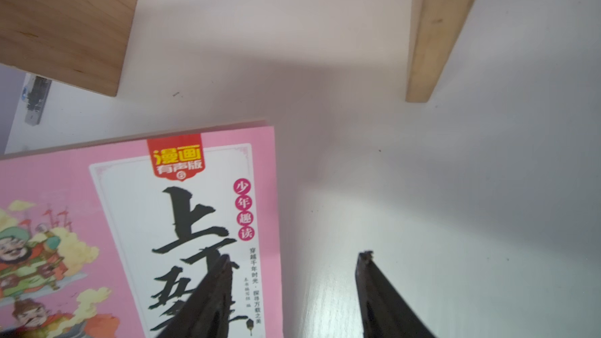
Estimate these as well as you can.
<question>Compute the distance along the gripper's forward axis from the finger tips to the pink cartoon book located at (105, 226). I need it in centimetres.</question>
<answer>2.4 centimetres</answer>
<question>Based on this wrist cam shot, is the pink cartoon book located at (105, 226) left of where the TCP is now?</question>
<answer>yep</answer>
